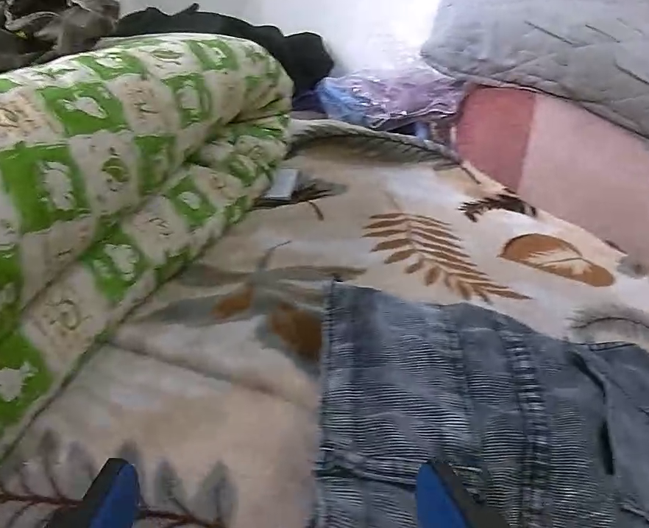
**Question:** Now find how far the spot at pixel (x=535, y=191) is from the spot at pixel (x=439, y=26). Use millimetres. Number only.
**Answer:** 268

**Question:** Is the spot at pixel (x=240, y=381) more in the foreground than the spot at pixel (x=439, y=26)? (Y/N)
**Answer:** Y

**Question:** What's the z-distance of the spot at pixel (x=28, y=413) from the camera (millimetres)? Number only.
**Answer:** 162

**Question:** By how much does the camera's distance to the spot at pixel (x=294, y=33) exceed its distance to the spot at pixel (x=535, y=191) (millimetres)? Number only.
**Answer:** 287

